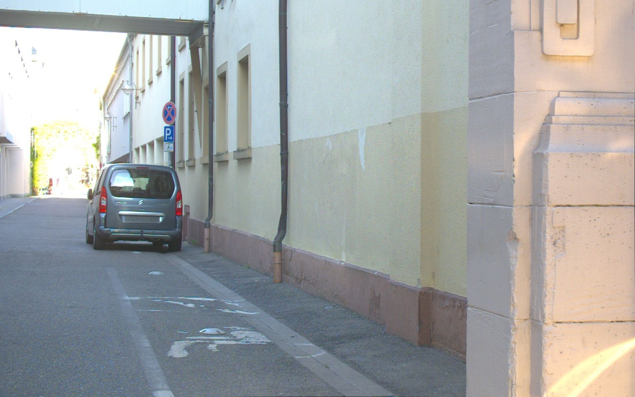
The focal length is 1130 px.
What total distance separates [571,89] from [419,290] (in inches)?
211

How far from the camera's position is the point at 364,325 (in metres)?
10.1

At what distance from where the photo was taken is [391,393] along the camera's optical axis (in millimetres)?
7006

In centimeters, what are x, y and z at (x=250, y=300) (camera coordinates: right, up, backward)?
(-73, -120, -1282)

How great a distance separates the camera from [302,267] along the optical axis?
13.8 meters

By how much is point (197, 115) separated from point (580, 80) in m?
24.1

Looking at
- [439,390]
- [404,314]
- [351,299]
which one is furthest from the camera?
[351,299]

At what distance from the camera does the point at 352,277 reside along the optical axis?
11204 millimetres

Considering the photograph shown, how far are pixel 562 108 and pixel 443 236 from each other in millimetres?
5018

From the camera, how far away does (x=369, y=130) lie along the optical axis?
1067 centimetres

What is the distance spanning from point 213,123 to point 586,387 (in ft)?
68.4

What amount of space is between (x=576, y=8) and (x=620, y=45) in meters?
0.19

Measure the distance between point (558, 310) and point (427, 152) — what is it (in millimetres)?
5148

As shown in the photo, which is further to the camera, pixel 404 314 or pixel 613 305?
pixel 404 314

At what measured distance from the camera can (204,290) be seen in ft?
45.8

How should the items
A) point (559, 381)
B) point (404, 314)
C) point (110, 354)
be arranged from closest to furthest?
point (559, 381), point (110, 354), point (404, 314)

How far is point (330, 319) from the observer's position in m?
10.7

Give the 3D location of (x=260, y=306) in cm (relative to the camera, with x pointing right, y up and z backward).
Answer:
(-60, -120, -1230)

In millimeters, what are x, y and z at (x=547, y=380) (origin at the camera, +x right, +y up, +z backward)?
(691, -552, -3378)

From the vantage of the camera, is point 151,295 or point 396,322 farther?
point 151,295

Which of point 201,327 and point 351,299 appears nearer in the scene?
point 201,327

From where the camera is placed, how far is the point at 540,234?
3.42 meters

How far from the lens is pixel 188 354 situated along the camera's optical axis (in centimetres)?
836
